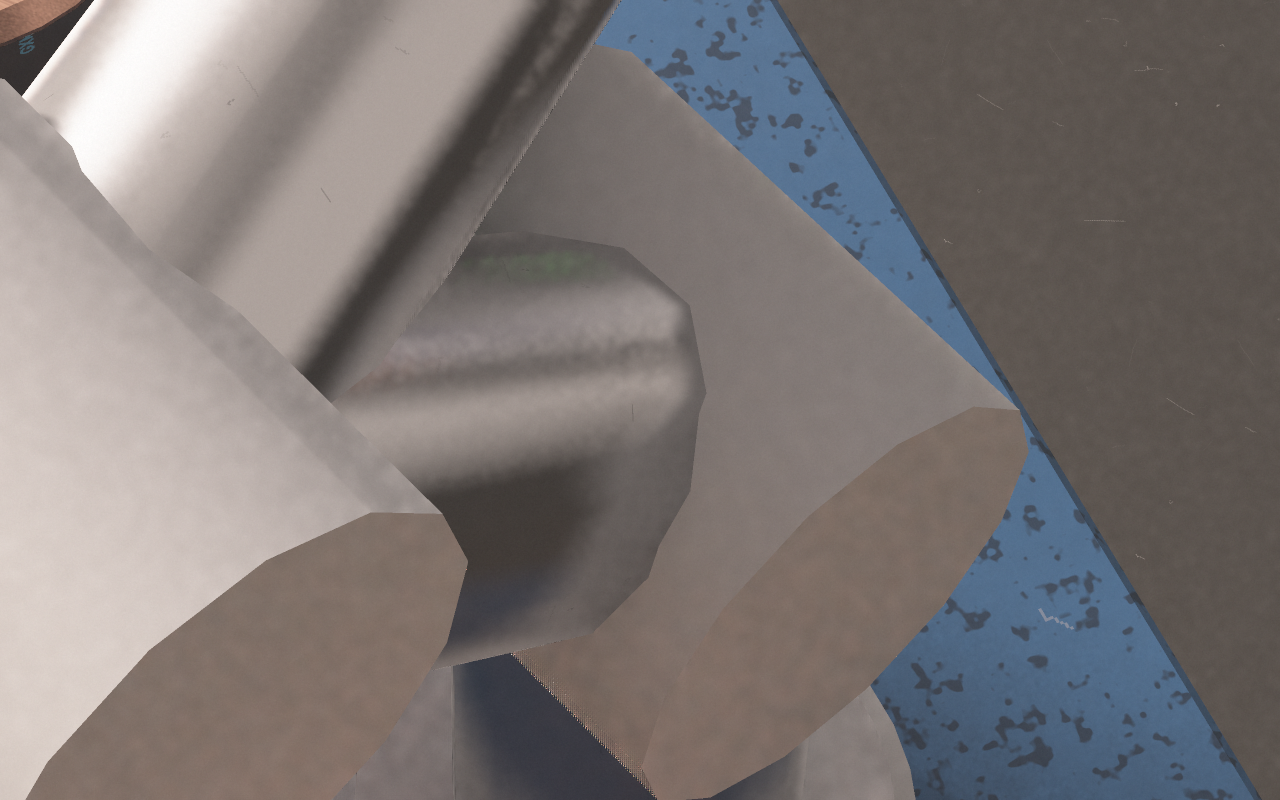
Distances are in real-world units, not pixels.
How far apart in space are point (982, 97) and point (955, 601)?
45.38 inches

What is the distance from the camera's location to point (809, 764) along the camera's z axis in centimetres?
82.4

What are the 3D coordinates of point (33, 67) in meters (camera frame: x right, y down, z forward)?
(-0.110, -0.060, 0.908)

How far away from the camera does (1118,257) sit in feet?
6.500

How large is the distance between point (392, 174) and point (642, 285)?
70 millimetres

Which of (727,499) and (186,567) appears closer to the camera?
(186,567)

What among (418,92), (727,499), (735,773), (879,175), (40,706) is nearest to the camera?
(40,706)

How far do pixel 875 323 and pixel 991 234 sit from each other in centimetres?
130.8

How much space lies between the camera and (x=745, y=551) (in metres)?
0.662

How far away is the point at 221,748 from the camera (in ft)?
1.879

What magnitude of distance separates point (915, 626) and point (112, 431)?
0.655 ft

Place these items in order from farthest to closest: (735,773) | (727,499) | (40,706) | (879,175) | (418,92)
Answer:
1. (879,175)
2. (735,773)
3. (727,499)
4. (418,92)
5. (40,706)

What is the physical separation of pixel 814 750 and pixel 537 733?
0.312 ft

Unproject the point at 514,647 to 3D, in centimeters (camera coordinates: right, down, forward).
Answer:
(-1.6, 3.3, 65.7)

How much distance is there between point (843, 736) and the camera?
0.826m

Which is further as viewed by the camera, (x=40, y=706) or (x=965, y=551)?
(x=965, y=551)

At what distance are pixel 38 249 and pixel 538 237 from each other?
4.79 inches

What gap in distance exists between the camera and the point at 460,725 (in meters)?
0.769

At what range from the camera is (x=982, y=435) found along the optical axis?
688mm

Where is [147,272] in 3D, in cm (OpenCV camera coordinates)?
(-5.7, -1.5, 57.6)

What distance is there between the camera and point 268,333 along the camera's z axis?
0.589 metres

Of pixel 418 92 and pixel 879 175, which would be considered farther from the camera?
pixel 879 175

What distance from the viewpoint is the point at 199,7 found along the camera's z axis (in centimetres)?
61.3
